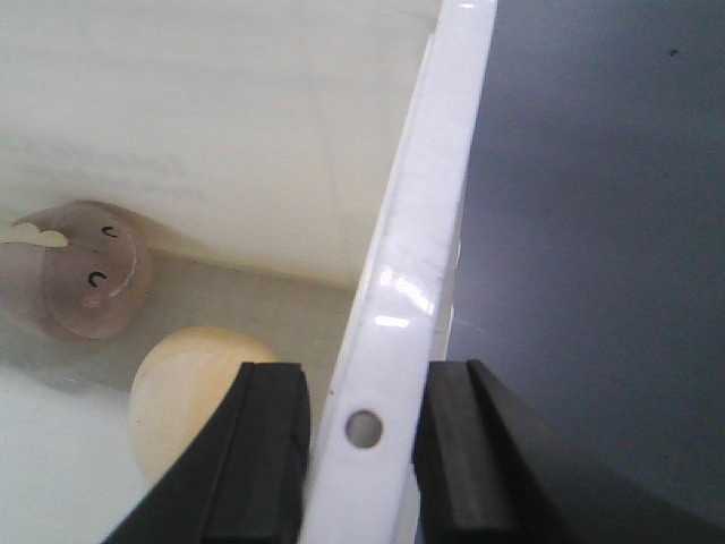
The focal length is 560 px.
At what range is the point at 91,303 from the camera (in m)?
0.320

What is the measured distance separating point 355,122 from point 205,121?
7.0 cm

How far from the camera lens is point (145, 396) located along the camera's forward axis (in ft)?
0.919

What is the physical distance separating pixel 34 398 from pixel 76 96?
18.6 centimetres

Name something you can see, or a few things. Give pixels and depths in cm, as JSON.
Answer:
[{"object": "pinkish bun", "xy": [85, 266], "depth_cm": 31.5}, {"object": "yellow bun", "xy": [194, 391], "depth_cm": 27.4}]

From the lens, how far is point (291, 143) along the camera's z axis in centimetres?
24.5

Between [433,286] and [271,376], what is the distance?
0.033m

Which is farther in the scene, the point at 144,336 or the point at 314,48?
the point at 144,336

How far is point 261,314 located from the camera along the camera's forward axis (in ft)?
1.158

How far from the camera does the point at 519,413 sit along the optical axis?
0.088 m

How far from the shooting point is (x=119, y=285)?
329 mm

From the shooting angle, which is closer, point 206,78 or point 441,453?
point 441,453

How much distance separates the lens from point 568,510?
0.206ft

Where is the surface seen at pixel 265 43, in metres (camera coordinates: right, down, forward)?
(-0.033, -0.072, 0.192)

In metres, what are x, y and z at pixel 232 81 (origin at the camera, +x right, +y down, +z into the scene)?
(-0.049, -0.066, 0.215)

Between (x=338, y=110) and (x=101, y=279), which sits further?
(x=101, y=279)

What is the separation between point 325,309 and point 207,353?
90 mm

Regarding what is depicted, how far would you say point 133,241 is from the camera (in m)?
0.336
